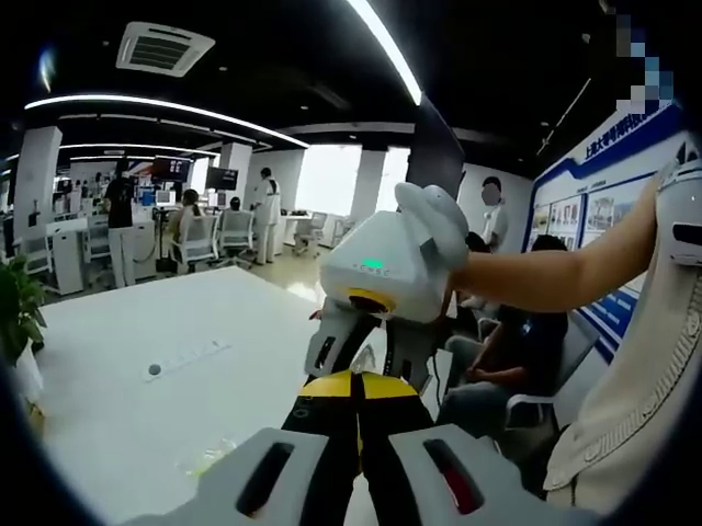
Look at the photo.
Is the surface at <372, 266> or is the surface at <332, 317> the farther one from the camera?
The surface at <332, 317>
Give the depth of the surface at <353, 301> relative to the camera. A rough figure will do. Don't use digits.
Thirteen centimetres
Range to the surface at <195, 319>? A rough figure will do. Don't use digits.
Sixty-four centimetres
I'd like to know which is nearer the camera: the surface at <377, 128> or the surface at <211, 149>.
The surface at <377, 128>
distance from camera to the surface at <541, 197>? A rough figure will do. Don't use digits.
Two hundred eighty-seven centimetres
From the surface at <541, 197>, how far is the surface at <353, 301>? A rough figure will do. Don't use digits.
Four hundred thirty-one centimetres
